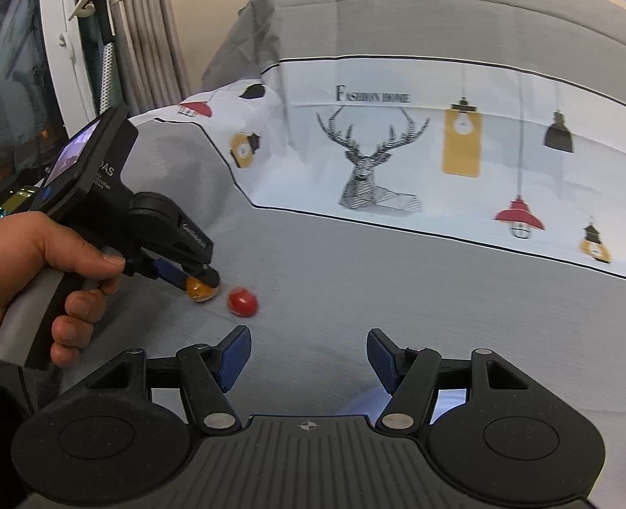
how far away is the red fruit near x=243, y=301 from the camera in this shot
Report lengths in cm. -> Roughly 29.1 centimetres from the viewpoint.
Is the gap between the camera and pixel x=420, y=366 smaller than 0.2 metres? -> Yes.
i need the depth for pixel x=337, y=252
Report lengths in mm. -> The depth is 370 millimetres.
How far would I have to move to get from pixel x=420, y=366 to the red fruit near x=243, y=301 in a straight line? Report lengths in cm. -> Approximately 23.4 centimetres.
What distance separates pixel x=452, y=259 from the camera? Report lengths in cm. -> The depth is 33.4 centimetres.
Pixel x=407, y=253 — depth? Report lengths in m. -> Approximately 0.353 metres.
